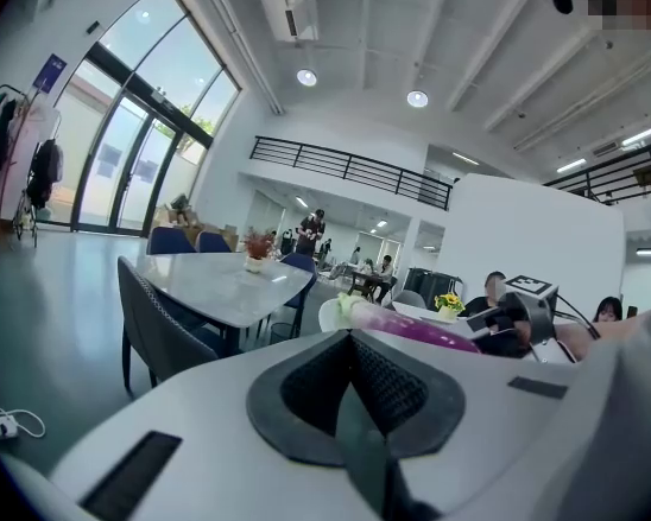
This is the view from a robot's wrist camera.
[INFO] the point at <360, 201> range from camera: 7.84 m
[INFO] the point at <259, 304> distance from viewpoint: 1.08 m
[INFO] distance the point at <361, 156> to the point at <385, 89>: 4.78 m
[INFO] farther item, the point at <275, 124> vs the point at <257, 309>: The point at <275, 124>
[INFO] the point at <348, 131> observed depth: 8.04 m
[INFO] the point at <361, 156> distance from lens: 7.96 m
